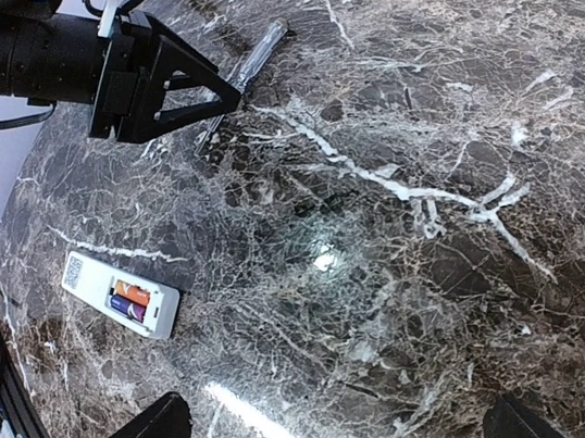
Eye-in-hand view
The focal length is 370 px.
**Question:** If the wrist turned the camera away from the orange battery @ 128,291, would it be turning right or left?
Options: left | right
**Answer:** right

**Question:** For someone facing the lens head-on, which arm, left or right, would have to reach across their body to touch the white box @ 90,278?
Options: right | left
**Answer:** left

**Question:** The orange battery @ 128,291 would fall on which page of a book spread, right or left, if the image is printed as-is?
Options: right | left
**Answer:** left

